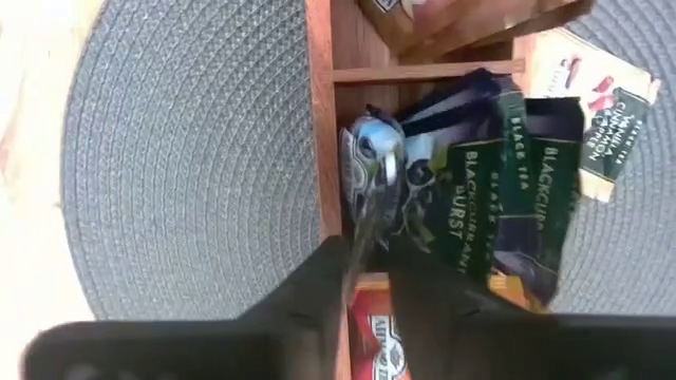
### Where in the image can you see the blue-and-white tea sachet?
x=372, y=158

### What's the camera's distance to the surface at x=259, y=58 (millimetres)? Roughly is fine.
about 157 millimetres

